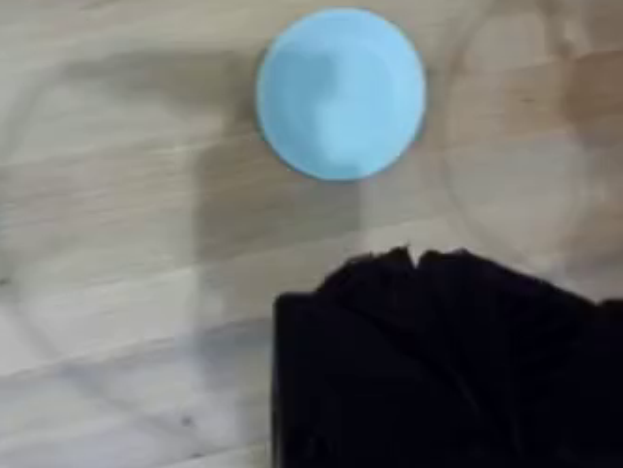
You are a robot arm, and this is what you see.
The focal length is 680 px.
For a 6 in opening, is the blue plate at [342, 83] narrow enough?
Yep
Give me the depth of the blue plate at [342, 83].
46.4 cm
